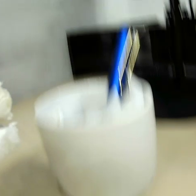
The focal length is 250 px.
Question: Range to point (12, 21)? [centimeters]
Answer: Point (12, 21) sits about 23cm away.

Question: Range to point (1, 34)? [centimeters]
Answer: Point (1, 34) sits about 22cm away.

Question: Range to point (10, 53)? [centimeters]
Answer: Point (10, 53) sits about 23cm away.

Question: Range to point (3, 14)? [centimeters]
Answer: Point (3, 14) sits about 22cm away.

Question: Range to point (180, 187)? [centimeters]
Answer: Point (180, 187) sits about 9cm away.

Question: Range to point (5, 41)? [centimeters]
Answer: Point (5, 41) sits about 22cm away.

